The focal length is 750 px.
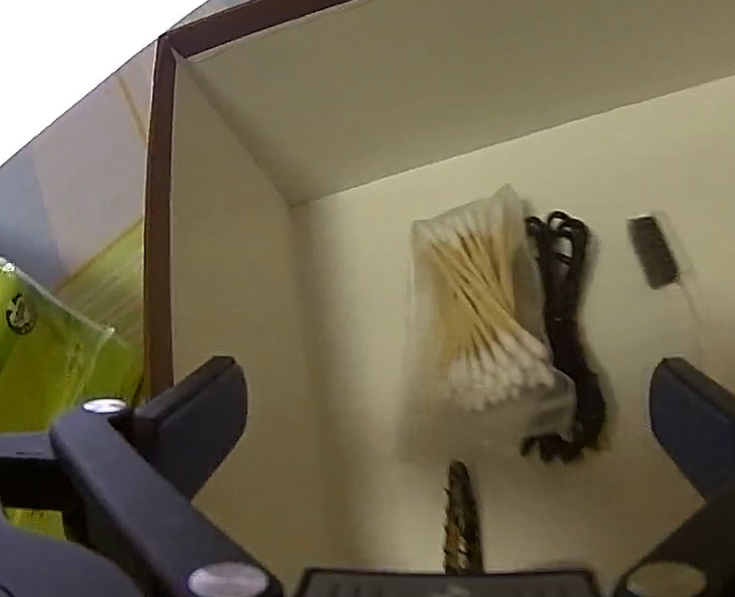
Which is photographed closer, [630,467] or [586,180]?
[630,467]

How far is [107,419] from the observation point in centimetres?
10.4

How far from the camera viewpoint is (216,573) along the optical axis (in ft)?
0.220

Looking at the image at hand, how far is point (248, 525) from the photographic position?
0.201 metres

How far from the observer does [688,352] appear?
0.836ft

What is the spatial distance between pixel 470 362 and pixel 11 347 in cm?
16.3

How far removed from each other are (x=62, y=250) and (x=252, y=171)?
5.62 inches

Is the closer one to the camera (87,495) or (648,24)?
(87,495)

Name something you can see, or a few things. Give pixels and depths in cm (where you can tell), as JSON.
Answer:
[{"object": "swabs", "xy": [481, 326], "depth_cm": 25.5}, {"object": "cable", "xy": [567, 341]}]

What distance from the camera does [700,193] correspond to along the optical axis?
0.905 feet

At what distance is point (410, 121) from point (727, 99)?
0.452 feet

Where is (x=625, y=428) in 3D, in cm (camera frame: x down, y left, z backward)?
(4.8, -9.0, -25.2)

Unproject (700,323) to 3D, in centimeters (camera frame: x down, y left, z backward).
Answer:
(1.2, -12.2, -25.7)

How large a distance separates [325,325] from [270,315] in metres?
0.039

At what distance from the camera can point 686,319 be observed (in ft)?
0.851

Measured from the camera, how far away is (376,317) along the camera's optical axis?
0.984 ft

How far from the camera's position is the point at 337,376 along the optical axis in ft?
0.963

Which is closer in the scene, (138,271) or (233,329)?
(233,329)
